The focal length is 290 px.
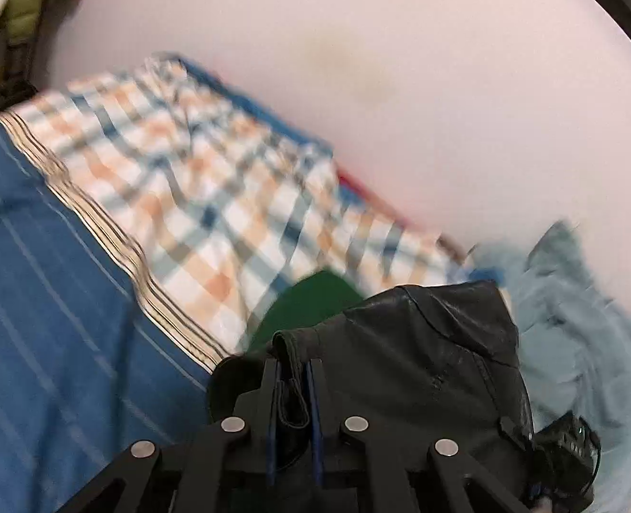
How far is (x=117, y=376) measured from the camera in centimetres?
20.6

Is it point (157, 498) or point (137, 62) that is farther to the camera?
point (137, 62)

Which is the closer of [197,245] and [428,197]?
[197,245]

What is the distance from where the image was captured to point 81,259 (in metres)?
0.244

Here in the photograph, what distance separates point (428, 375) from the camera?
150 mm

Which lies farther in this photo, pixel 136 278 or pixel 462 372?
pixel 136 278

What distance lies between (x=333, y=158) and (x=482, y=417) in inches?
25.72

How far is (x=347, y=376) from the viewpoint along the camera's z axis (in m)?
0.141

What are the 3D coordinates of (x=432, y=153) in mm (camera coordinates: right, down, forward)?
(280, -249, 635)

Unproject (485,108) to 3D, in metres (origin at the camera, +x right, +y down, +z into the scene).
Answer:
(0.399, -0.353, 0.536)

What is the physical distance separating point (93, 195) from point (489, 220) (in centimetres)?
83.2

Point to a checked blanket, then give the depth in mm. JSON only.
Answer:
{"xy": [211, 175], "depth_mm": 434}

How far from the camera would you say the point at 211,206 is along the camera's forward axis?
39.5 cm

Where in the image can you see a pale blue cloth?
(574,329)

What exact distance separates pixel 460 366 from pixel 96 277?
336 mm

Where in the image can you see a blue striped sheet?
[3, 309]

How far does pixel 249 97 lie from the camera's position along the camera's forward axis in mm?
652

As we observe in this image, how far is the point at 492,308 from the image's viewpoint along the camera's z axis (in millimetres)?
197

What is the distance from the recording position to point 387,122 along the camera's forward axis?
2.043 feet

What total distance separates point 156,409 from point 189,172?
13.33 inches
